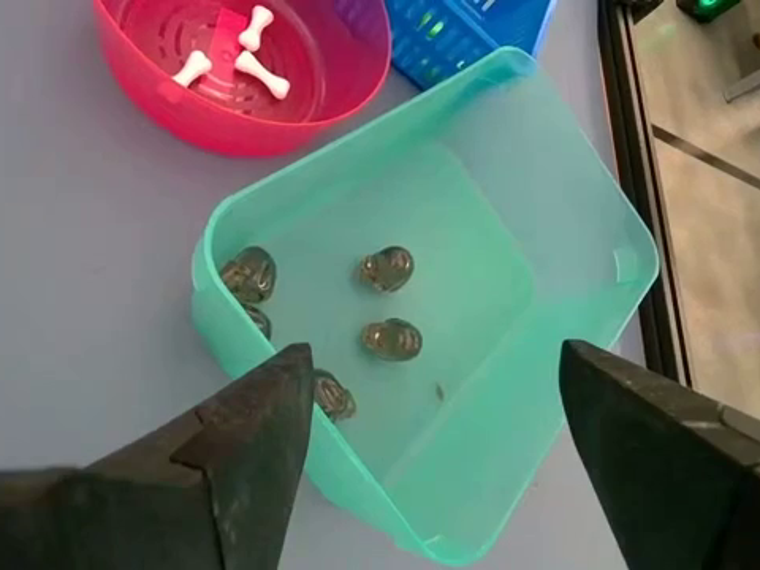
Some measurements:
Query: How far off is the white bone near [249, 65] from whoever took this picture in cm? Leave out the unit.
Result: 22.2
Query: How far off is the small dark brownish trinket near [249, 269] from whoever took this picture in cm? Leave out the unit.
Result: 18.5
Query: How far off is the teal bin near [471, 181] from whoever took this picture in cm? Leave out the unit.
Result: 28.5
Query: how do i move the hand so it points straight at the teal bin, left/right and up/down
I need it in cm. Leave out the unit. Count right and up as positive.
Result: [3.8, 0.9]
